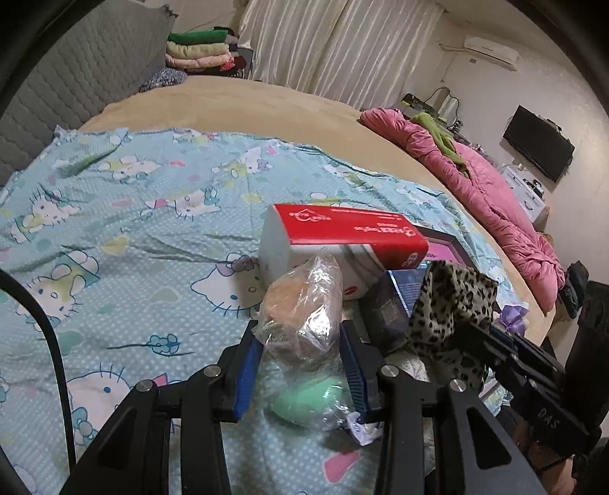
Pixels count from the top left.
| more distant: the pink quilt near (487, 198) or point (247, 197) | The pink quilt near (487, 198). |
| lens-to-tan bed near (228, 99) distance | 69.9 cm. |
| depth of the light blue cartoon-cat sheet near (114, 229) | 20.8 cm. |
| camera depth of point (153, 270) | 21.0 cm. |
| more remote of point (379, 241) and point (415, 395) | Point (379, 241). |
| closest between point (249, 105) and point (242, 195) | Point (242, 195). |
| 3D distance between the light blue cartoon-cat sheet near (114, 229) and the tan bed near (228, 99) | 77.5 cm. |
| point (121, 193) depth value | 25.7 cm. |
